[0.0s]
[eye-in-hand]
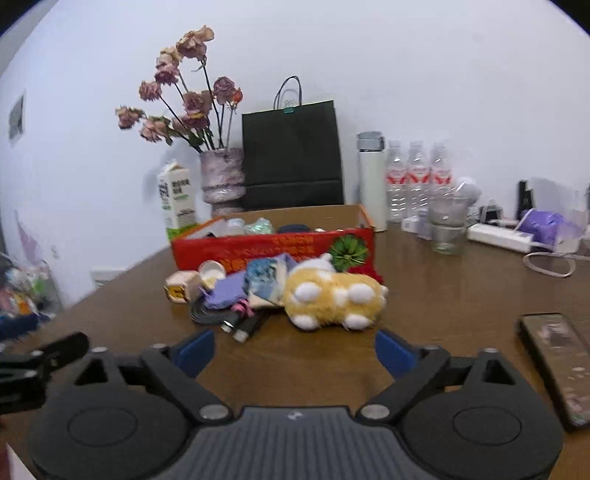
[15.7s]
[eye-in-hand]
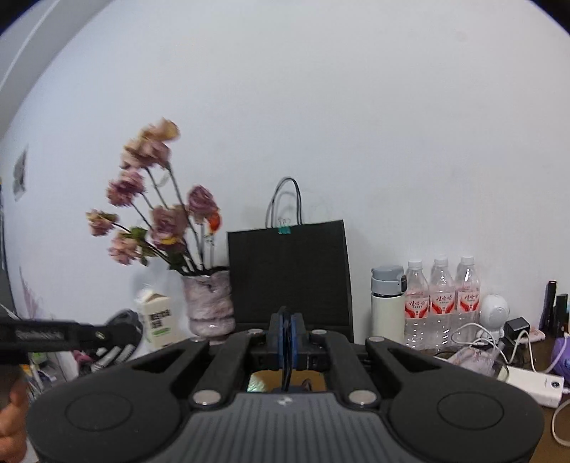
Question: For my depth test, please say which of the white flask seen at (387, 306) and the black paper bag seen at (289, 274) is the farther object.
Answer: The black paper bag.

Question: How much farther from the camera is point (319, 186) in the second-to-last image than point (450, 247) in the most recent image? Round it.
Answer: 13 cm.

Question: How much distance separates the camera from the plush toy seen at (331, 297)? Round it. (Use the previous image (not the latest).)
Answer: 26 cm.

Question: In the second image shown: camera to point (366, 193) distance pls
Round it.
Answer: 55 cm.

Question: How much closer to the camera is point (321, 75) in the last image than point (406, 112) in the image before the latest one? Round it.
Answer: 9 cm.

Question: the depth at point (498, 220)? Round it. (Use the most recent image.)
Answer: 46 cm.

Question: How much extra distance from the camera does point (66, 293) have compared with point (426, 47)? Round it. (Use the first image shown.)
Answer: 71 cm.

